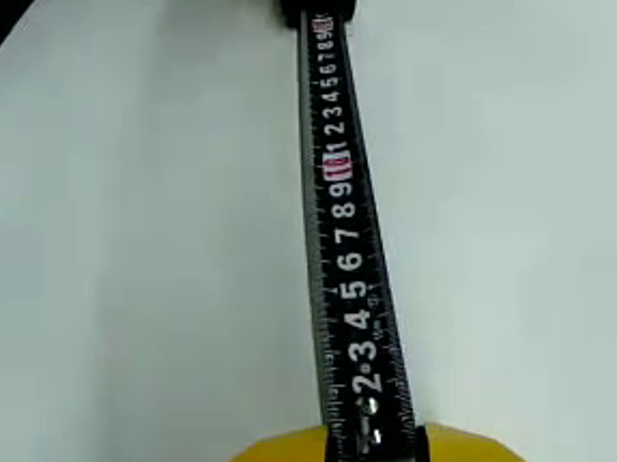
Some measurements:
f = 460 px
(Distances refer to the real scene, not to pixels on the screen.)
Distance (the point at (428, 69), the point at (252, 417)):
17.3 centimeters
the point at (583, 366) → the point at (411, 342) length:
5.8 centimeters
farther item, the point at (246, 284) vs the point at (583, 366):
The point at (246, 284)
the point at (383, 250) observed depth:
14.5 centimeters
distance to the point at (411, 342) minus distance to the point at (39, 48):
-15.9 centimeters
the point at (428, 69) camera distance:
20.6 centimeters
